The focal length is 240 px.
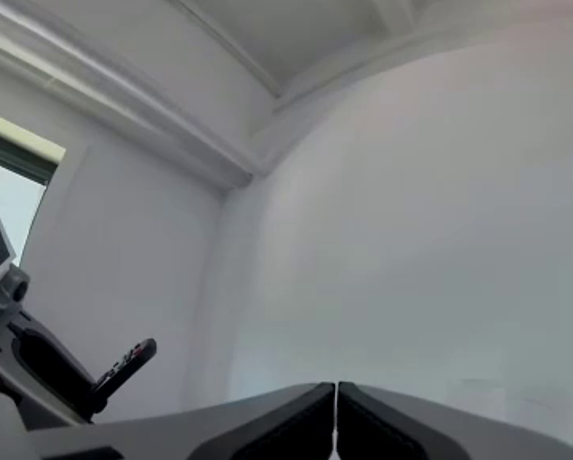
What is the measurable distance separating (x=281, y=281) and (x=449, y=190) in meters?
0.77

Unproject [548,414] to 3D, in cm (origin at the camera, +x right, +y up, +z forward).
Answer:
(58.9, -41.9, 24.4)

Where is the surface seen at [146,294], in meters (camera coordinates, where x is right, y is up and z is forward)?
(-0.872, -0.365, 1.402)

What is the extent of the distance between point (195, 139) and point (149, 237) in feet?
2.12

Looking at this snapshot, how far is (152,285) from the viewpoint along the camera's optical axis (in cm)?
144.0

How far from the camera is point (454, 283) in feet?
1.82

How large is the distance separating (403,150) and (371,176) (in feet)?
0.54

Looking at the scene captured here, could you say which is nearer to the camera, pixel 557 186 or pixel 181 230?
pixel 557 186

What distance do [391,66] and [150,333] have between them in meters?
2.22

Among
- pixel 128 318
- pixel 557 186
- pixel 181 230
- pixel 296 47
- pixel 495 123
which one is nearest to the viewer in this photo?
pixel 557 186

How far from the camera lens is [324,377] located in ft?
2.39

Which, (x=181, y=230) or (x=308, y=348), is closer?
(x=308, y=348)

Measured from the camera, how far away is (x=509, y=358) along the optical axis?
1.226 feet

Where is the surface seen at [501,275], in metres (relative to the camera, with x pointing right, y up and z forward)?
(0.562, -0.105, 0.467)

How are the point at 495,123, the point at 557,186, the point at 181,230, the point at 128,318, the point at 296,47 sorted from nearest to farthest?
the point at 557,186, the point at 495,123, the point at 128,318, the point at 181,230, the point at 296,47

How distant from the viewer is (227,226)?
163.3 cm

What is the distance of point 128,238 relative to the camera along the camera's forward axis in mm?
1403

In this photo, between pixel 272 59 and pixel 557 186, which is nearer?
pixel 557 186

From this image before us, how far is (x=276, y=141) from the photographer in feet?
5.32

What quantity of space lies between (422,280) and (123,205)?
1632 millimetres

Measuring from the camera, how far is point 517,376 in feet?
1.12

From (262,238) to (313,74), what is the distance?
162.3 cm

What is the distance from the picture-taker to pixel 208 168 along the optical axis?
163.3 centimetres
